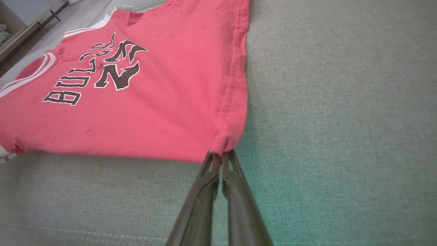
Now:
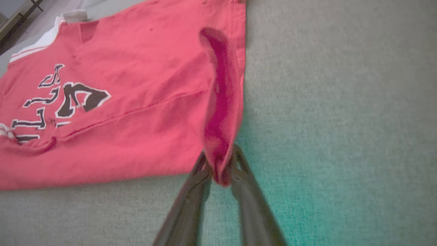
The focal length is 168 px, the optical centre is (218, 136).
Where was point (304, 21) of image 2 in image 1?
[297, 38]
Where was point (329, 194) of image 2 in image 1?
[312, 168]
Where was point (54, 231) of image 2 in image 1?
[74, 203]
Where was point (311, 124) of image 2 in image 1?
[299, 116]
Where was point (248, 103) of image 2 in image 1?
[249, 99]
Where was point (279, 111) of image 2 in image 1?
[274, 105]
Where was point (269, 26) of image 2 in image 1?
[268, 42]
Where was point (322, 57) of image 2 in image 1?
[310, 66]
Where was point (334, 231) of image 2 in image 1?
[315, 198]
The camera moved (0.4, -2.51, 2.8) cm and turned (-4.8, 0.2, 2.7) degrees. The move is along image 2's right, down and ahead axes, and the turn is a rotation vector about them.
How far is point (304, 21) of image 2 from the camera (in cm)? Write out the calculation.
In image 1: (297, 38)
Lens distortion: small
Corrected for the turn = (297, 38) rotated by (4.8, -0.2, -2.7) degrees = (295, 14)
Shift in x = 295 - 304 = -9 px, too small to triangulate
Depth by eye ≈ 15.2 cm
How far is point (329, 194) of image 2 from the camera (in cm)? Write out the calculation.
In image 1: (312, 168)
Lens distortion: small
Corrected for the turn = (312, 168) rotated by (4.8, -0.2, -2.7) degrees = (311, 149)
Shift in y = 149 - 194 = -45 px
Pixels from centre = 149 - 136 = 13 px
Depth = (focal length * move down - pixels from centre * move ahead) / shift = (168 * (-2.51) - 13 * 2.8) / (-45) = (-421.68 - 36.4) / (-45) = -458.08 / (-45) = 10.2 cm
